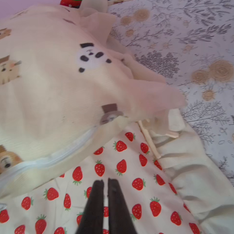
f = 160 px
### How much further along its pointing direction must the tool tip go to reach the level of the white zipper seen at (36,163)?
About 2.9cm

### Is the white zipper seen at (36,163) leftward or rightward of the gripper?
Left

